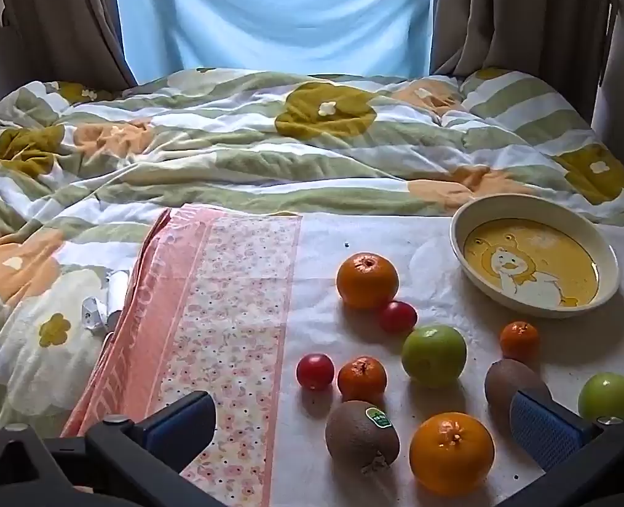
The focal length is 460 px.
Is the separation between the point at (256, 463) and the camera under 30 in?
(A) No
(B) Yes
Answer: (B) Yes
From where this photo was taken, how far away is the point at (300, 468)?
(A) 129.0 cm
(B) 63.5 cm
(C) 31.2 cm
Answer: (C) 31.2 cm
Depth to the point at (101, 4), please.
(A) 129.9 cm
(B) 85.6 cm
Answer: (A) 129.9 cm
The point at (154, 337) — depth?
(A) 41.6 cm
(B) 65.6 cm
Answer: (A) 41.6 cm
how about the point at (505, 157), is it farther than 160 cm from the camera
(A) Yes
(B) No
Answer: (B) No
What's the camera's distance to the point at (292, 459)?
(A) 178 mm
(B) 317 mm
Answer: (B) 317 mm
